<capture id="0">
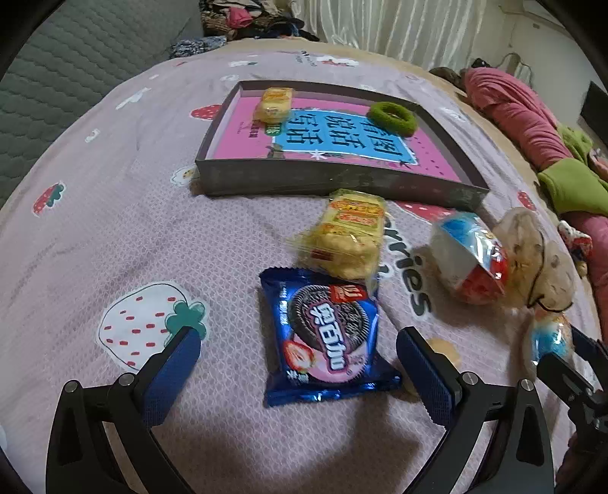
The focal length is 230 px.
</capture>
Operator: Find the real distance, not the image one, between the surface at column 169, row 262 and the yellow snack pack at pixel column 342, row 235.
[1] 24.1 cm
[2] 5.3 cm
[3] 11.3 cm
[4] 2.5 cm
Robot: [3]
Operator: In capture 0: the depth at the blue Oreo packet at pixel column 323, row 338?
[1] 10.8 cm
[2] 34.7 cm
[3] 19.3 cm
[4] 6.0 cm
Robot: [1]
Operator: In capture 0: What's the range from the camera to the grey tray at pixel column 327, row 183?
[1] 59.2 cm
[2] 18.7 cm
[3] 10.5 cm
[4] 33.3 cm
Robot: [2]
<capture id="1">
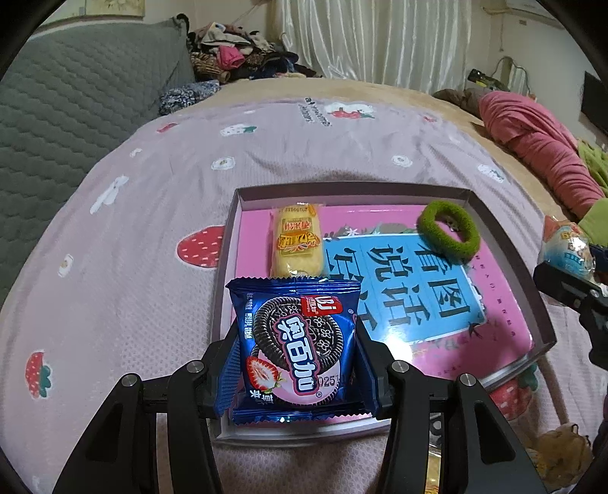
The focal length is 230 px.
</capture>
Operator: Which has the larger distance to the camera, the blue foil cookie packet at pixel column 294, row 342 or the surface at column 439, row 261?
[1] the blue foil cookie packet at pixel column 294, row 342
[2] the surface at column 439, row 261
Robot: [2]
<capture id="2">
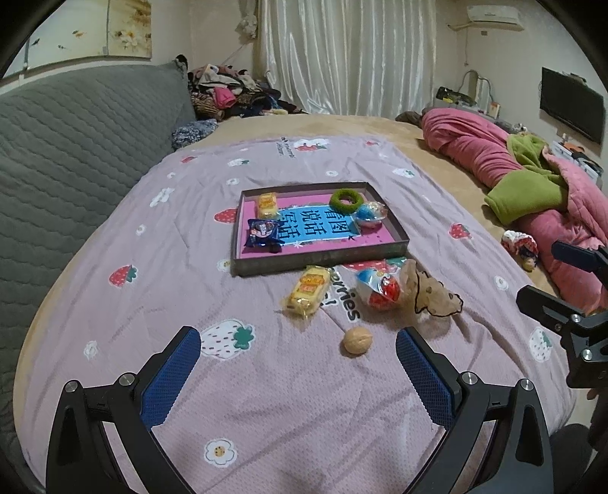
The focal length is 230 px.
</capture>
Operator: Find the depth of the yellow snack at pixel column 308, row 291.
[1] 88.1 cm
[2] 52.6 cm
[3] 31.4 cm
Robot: [3]
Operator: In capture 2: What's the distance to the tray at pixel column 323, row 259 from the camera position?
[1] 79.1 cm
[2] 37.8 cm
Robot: [2]
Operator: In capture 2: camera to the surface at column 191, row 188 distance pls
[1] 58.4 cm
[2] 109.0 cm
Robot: [1]
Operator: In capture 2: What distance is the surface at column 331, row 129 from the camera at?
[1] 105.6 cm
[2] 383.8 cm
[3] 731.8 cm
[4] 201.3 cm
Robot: [1]
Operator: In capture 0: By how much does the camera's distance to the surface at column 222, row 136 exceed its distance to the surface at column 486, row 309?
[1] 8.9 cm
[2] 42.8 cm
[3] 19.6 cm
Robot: [1]
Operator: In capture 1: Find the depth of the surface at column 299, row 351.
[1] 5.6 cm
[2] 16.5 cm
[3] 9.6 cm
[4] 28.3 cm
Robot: [3]
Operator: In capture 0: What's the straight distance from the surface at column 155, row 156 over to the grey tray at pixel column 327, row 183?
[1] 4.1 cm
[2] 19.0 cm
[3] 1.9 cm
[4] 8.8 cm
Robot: [2]
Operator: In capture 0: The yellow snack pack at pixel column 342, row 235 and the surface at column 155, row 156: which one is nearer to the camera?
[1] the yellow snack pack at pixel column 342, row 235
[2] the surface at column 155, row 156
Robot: [1]
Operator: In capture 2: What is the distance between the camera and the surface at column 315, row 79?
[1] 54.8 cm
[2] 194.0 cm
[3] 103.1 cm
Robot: [2]
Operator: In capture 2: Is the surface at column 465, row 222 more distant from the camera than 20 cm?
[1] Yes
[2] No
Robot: [1]
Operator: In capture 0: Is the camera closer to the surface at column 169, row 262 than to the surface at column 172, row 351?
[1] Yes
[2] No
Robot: [2]
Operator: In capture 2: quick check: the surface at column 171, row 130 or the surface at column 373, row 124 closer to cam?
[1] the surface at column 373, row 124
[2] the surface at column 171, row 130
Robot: [2]
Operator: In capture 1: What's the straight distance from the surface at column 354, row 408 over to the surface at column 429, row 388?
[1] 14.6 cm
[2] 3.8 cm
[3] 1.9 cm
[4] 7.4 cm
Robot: [2]
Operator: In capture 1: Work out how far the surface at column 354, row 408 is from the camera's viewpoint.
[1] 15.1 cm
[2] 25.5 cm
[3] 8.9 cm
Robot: [3]
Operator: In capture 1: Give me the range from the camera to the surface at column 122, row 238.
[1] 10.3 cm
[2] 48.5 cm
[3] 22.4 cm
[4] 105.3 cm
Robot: [3]
